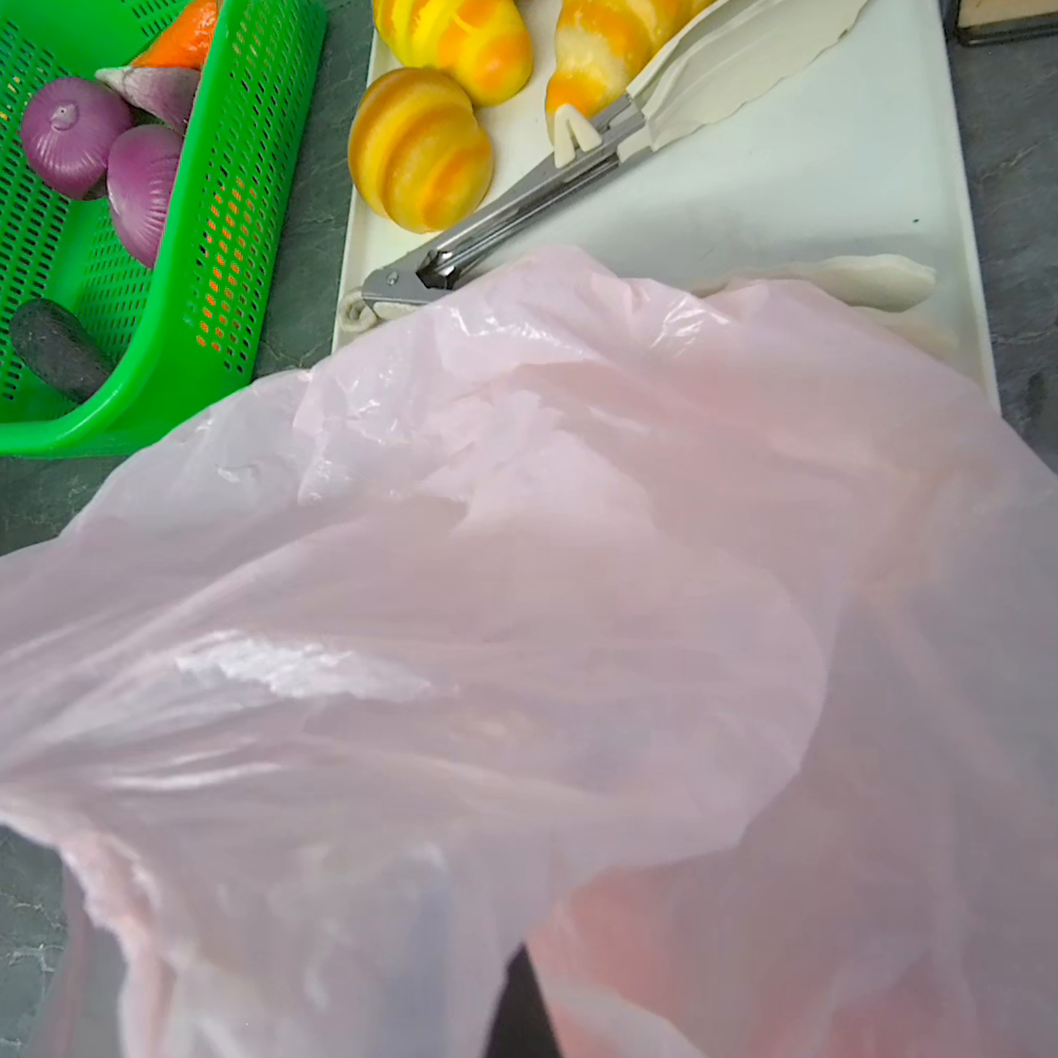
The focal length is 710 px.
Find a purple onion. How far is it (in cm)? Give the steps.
Position in the image: (74, 120)
Opposite edges: (47, 183), (95, 83)
Apparent span = √((95 - 47)² + (183 - 83)²) = 111 px
Real span ≈ 7.0 cm
Depth = focal length × real span / apparent span = 710 × 7.0 / 111 = 44.8 cm
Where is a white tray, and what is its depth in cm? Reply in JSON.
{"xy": [831, 173], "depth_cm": 27.1}
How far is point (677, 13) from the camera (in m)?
0.302
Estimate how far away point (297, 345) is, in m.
0.399
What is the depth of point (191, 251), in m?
0.329
